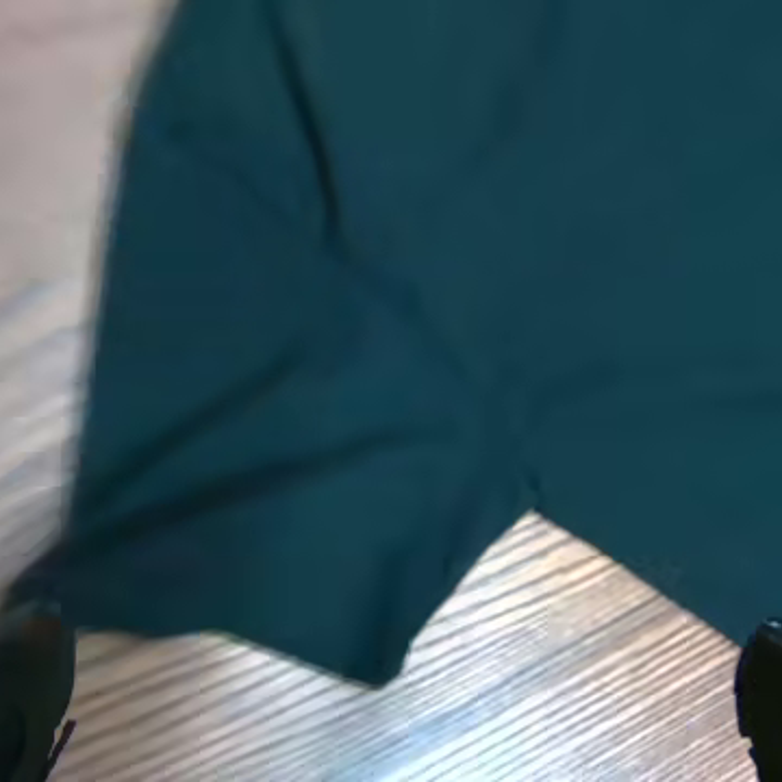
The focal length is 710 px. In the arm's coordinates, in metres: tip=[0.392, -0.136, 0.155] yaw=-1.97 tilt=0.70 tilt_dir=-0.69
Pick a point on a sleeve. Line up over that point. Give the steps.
Sleeve: pixel (346, 455)
Going straight down, the gripper lands at: (301, 579)
Offset right in the image ≈ 0.015 m
Offset up in the image ≈ 0.044 m
Image right, in the arm's axes = (cos(yaw), sin(yaw)) = (cos(-1.97), sin(-1.97)) = (-0.389, -0.921)
Image up, in the arm's axes = (-sin(yaw), cos(yaw)) = (0.921, -0.389)
Move = offset right × image right + offset up × image up = 0.015 × (-0.389, -0.921) + 0.044 × (0.921, -0.389) = (0.035, -0.031) m
New position = tip + move = (0.392, -0.136) + (0.035, -0.031) = (0.427, -0.167) m
Length of the move = √(0.035² + (-0.031)²) = 0.047 m
Lined up already (within 0.02 m)? 0.047 ≥ 0.02, so no
